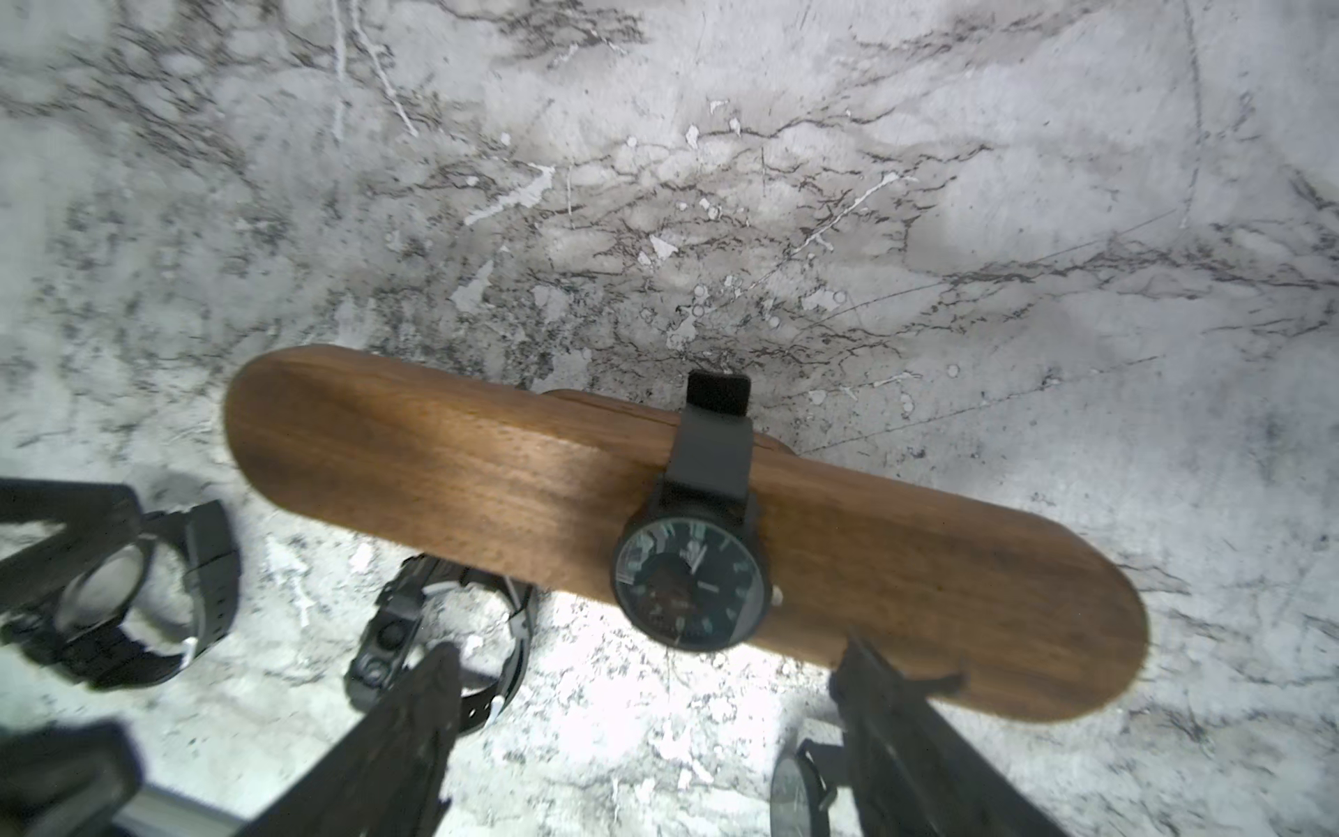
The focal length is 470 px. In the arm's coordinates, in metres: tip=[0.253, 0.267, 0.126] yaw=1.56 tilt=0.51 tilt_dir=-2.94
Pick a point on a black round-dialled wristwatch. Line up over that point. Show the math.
Black round-dialled wristwatch: at (690, 565)
Going straight down, the gripper lands at: (667, 620)
Error right in the image ≈ 0.006 m
Error up in the image ≈ 0.015 m
Image right, in the arm's axes = (cos(yaw), sin(yaw)) = (cos(1.56), sin(1.56)) = (0.011, 1.000)
Image up, in the arm's axes = (-sin(yaw), cos(yaw)) = (-1.000, 0.011)
Move = error right · image right + error up · image up = 0.006 · (0.011, 1.000) + 0.015 · (-1.000, 0.011) = (-0.015, 0.006) m
Goal = tip + move = (0.253, 0.267) + (-0.015, 0.006) = (0.238, 0.273) m
Length of the move = √((-0.015)² + 0.006²) = 0.016 m
Lined up before moving (within 0.02 m)? 0.016 < 0.02, so yes
